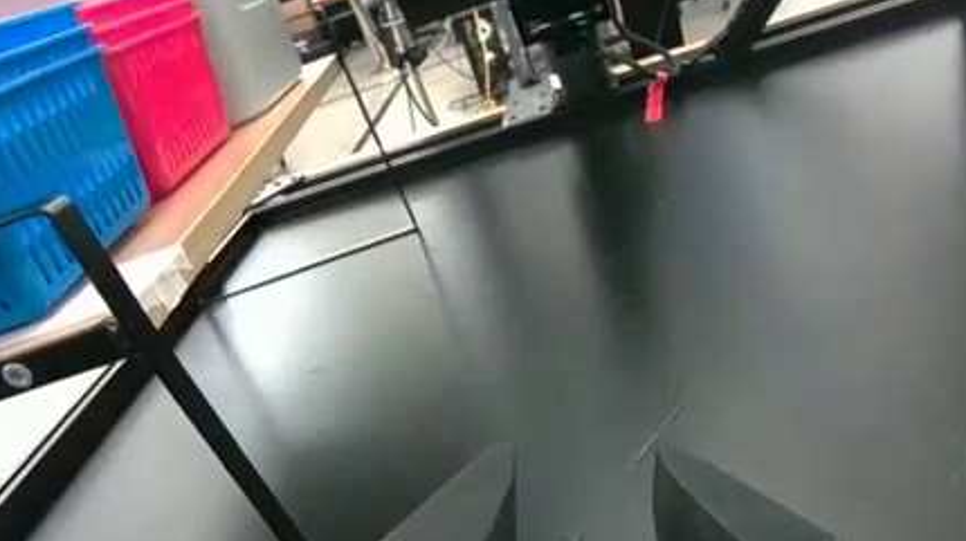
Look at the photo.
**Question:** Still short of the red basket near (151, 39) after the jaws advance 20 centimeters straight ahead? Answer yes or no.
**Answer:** yes

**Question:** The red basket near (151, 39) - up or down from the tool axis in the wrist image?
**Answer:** It has to go up to point at the red basket near (151, 39).

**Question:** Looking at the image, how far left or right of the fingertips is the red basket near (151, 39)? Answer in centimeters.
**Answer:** Probably 19.0 centimeters left.

